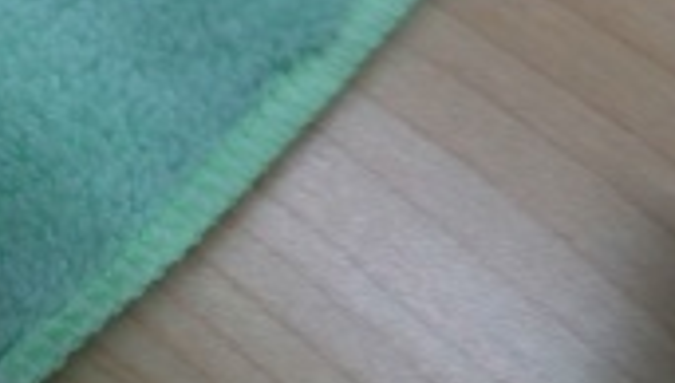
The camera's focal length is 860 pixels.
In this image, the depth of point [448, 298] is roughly 105 mm.
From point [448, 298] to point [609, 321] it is 19 mm.
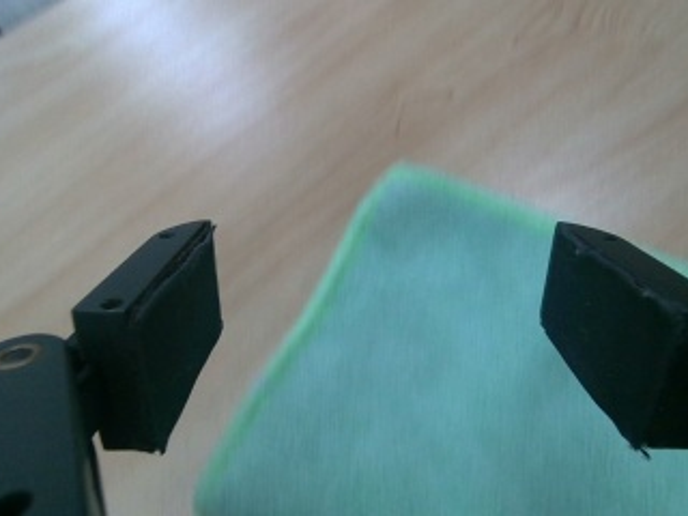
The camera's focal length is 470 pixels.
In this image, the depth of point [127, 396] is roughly 70 mm.
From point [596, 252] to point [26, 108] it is 258 mm.
